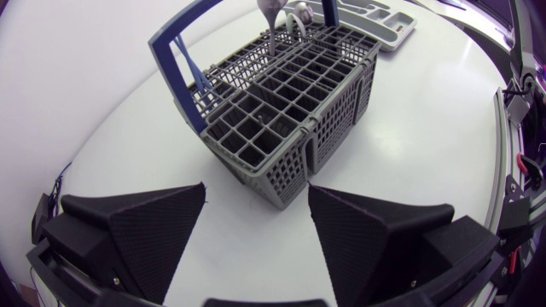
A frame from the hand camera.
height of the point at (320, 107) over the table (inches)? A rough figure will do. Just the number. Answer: 5
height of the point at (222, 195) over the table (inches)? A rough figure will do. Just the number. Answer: 0
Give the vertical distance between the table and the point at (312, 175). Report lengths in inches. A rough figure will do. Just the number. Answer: 0
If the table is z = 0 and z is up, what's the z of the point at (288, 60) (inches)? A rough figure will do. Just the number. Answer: 5
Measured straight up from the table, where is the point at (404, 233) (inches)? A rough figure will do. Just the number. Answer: 7
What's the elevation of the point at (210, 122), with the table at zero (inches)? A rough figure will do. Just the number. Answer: 5
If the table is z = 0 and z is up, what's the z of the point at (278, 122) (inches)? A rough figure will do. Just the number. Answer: 4
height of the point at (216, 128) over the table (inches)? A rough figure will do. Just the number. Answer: 5
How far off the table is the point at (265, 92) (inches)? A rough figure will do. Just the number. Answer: 5
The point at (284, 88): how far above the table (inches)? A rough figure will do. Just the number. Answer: 5
